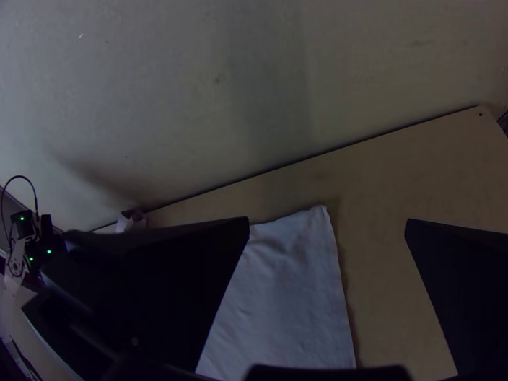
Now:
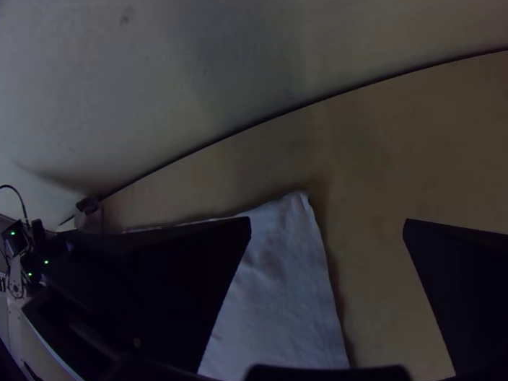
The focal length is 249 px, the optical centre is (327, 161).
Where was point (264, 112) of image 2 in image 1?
[297, 155]
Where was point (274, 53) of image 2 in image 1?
[309, 114]
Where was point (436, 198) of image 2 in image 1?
[412, 210]
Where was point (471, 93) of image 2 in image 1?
[440, 141]
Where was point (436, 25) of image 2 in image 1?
[415, 95]
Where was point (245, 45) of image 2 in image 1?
[291, 108]
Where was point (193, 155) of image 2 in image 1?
[240, 181]
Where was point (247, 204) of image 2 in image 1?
[283, 214]
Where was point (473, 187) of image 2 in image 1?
[438, 203]
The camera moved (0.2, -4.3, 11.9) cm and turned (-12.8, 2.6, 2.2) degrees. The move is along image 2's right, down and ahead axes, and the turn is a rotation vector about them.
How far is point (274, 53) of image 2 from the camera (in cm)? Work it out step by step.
Match in image 1: (309, 114)
Lens distortion: too large to triangulate
Depth ≈ 20.6 cm
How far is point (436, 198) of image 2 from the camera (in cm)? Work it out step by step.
Match in image 1: (412, 210)
Lens distortion: too large to triangulate
Depth ≈ 20.4 cm
